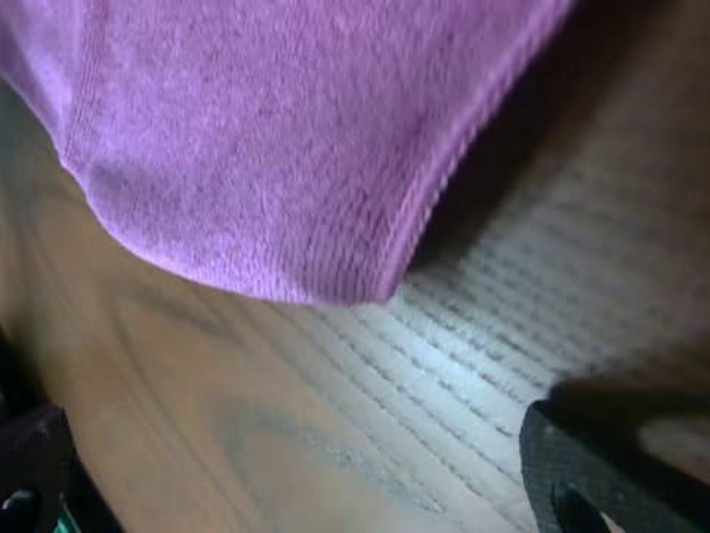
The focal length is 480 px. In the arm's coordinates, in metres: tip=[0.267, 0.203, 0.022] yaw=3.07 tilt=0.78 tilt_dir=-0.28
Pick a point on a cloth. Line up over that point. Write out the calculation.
Cloth: pixel (262, 123)
Spot straight below the gripper: (390, 376)
Offset right in the image ~ -0.042 m
Offset up in the image ~ 0.060 m
Image right, in the arm's axes = (cos(yaw), sin(yaw)) = (cos(3.07), sin(3.07)) = (-0.997, 0.072)
Image up, in the arm's axes = (-sin(yaw), cos(yaw)) = (-0.072, -0.997)
Move = offset right * image right + offset up * image up = -0.042 * (-0.997, 0.072) + 0.060 * (-0.072, -0.997) = (0.038, -0.063) m
Goal = tip + move = (0.267, 0.203) + (0.038, -0.063) = (0.305, 0.140) m
Length of the move = sqrt(0.038**2 + (-0.063)**2) = 0.074 m
Lined up before moving (within 0.02 m)? 0.074 >= 0.02, so no
